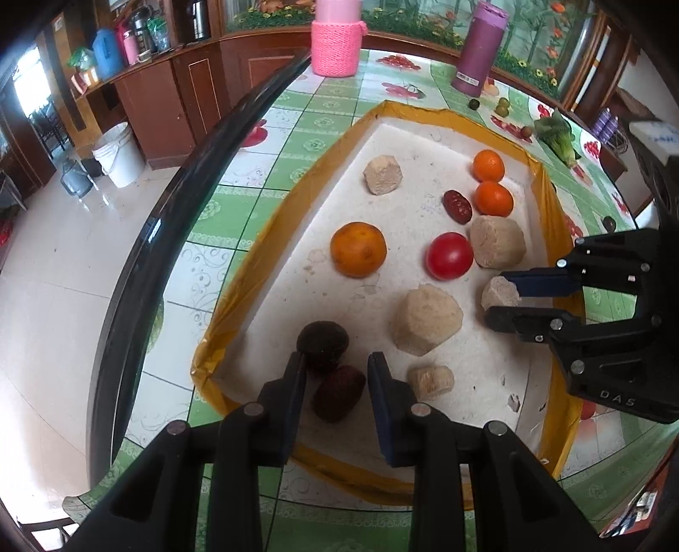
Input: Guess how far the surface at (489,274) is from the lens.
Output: About 16.7 cm.
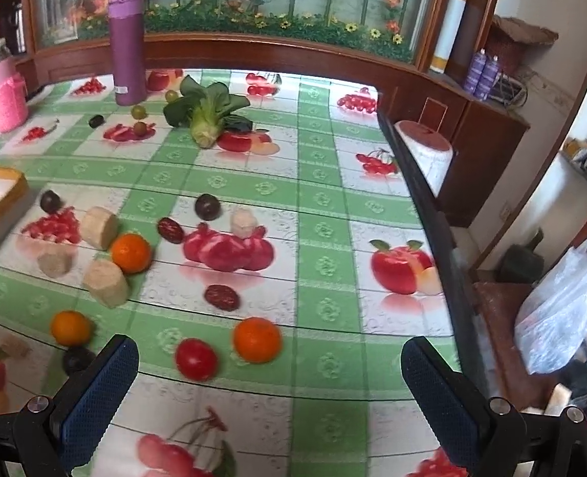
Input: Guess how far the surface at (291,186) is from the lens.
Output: About 37.8 cm.
